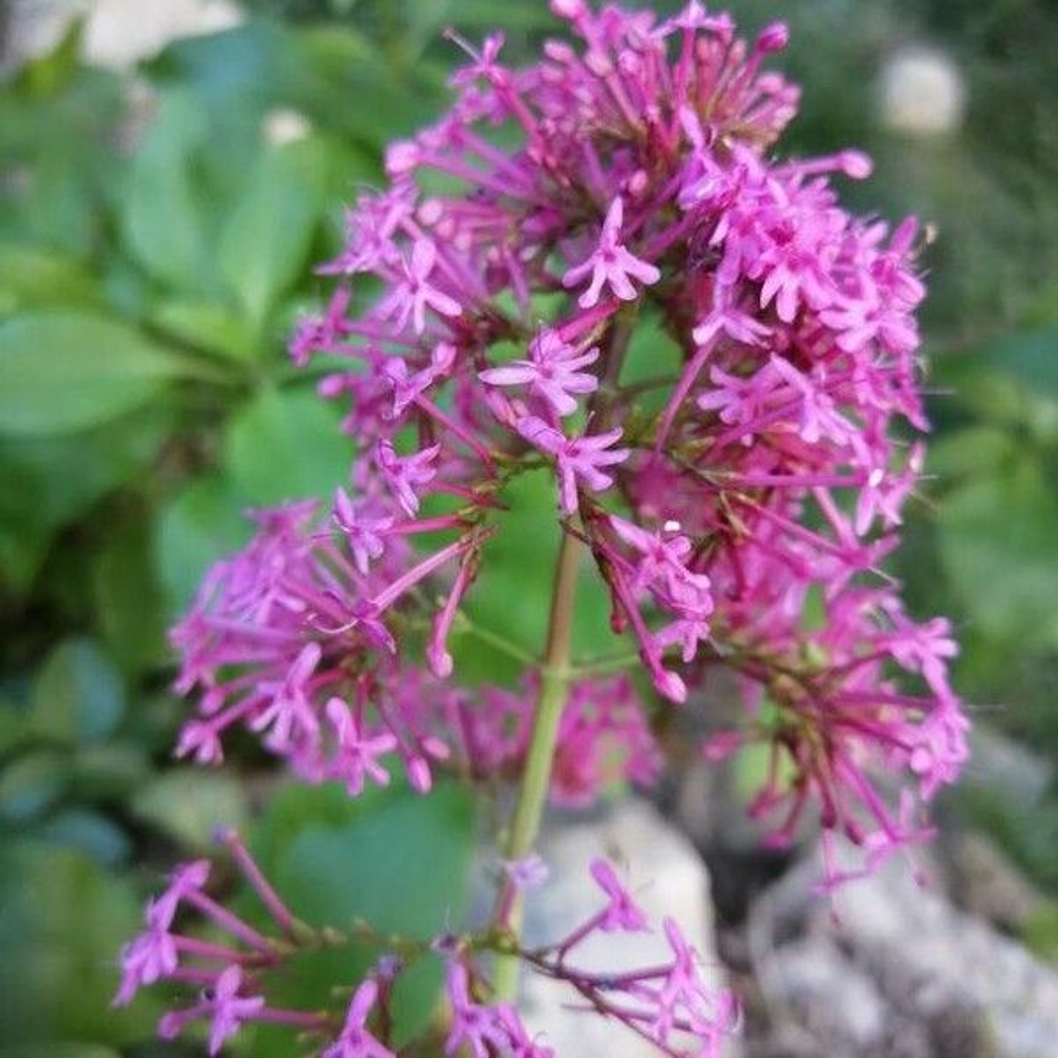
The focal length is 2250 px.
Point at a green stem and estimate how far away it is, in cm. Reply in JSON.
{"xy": [538, 755], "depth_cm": 21.2}
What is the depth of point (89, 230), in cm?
34.0
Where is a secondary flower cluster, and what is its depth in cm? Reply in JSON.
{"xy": [369, 1016], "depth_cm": 19.7}
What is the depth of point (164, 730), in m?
0.327
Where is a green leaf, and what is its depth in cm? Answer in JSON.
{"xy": [369, 880], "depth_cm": 23.0}
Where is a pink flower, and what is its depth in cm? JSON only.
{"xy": [549, 372], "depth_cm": 18.0}
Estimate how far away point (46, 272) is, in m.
0.306
